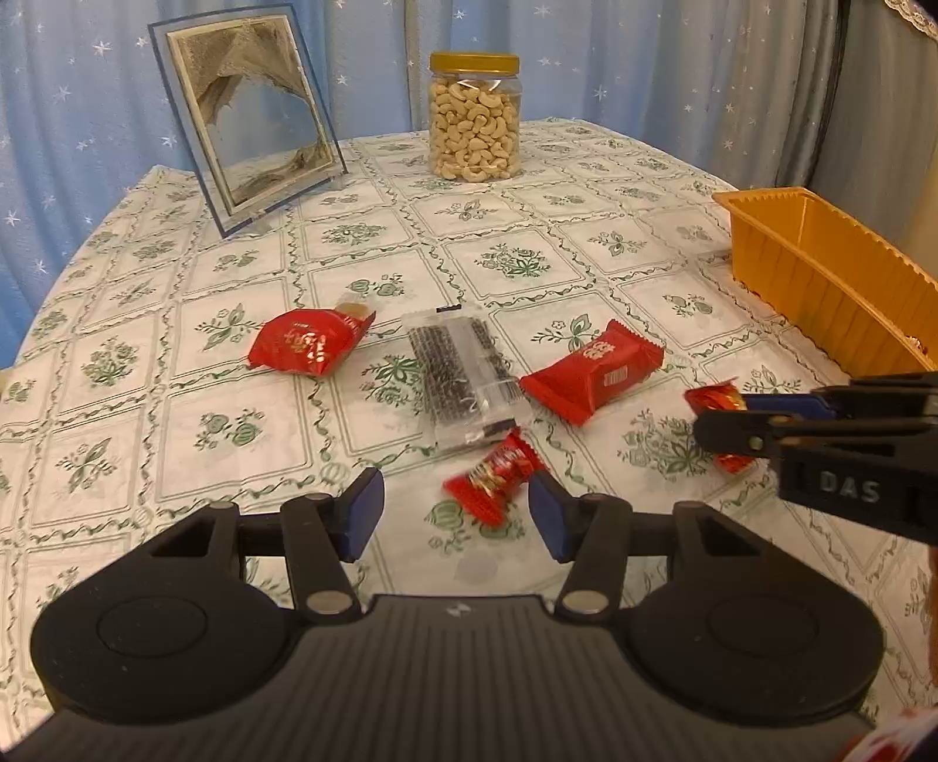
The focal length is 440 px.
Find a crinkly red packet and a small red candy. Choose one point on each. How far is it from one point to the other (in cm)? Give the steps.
Crinkly red packet: pixel (617, 361), depth ≈ 19.5 cm
Small red candy: pixel (311, 342), depth ≈ 20.4 cm
Offset in the image plane ≈ 14.5 cm
Depth offset = 20.4 - 19.5 = 0.9 cm
Straight-line distance = sqrt(offset in the image plane^2 + depth offset^2) = sqrt(14.5^2 + 0.9^2) = 14.5 cm
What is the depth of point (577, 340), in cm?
24.8
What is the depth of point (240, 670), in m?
0.042
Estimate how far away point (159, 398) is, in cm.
21.2
